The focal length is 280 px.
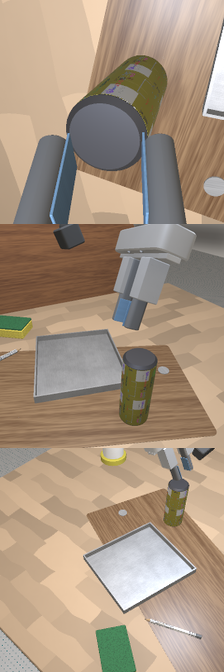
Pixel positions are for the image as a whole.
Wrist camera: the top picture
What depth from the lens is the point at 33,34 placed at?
31.2cm

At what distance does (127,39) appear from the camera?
0.934 ft

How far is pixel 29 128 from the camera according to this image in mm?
360

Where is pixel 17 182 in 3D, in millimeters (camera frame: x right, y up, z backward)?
(-124, -93, -398)

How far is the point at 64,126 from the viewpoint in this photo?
34.5 centimetres

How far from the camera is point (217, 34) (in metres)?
0.258

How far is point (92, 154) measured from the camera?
18.4 cm

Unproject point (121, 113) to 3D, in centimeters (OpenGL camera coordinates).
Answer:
(0.6, -0.1, -16.8)

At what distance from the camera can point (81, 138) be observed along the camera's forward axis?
182 mm

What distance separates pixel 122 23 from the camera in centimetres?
28.0

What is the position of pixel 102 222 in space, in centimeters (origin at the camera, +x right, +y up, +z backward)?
(-1.2, -14.5, -38.6)

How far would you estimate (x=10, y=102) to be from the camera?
35.3 centimetres
